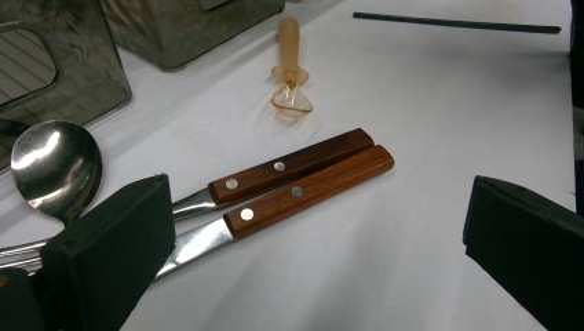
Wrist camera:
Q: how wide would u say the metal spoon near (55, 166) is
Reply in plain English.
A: A grasp on the metal spoon near (55, 166) requires a jaw opening of about 41 mm.
